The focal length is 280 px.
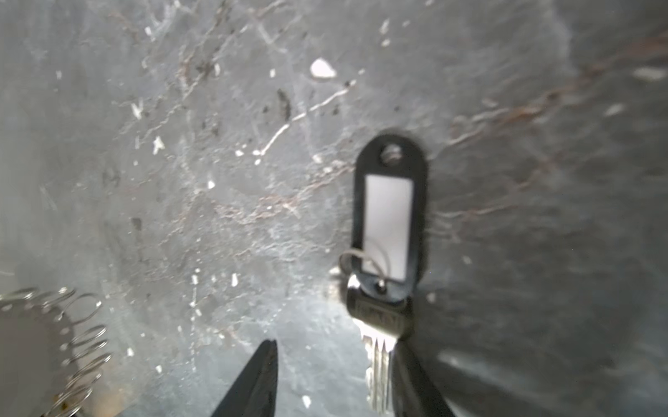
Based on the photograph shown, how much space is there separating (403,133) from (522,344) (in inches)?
2.42

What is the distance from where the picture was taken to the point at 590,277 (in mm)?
64

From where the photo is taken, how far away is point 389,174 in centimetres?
8.3

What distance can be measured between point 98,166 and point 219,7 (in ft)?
0.53

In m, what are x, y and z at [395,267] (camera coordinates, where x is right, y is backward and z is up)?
(0.019, -0.090, -0.017)

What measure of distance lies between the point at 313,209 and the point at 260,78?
4.9 cm

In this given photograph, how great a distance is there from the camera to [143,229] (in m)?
0.18

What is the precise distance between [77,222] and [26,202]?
17.4 cm

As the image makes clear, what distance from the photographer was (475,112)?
0.07 m

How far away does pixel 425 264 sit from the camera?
0.277 feet

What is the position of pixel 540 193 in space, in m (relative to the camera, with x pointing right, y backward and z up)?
(0.048, -0.065, 0.003)

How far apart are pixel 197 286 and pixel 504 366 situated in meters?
0.15

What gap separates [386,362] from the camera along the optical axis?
0.10 m

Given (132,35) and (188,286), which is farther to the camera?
(188,286)

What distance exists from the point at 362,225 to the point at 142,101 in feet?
0.45

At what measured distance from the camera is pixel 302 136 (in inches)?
3.84

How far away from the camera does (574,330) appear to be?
68 millimetres

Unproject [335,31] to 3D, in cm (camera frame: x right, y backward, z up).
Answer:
(0.1, -8.2, 5.0)

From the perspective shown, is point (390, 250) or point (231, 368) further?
point (231, 368)

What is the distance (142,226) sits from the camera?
183 millimetres

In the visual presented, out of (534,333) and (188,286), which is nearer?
(534,333)

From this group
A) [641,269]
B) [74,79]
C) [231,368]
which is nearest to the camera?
[641,269]

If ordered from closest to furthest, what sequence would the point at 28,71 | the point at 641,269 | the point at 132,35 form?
the point at 641,269, the point at 132,35, the point at 28,71
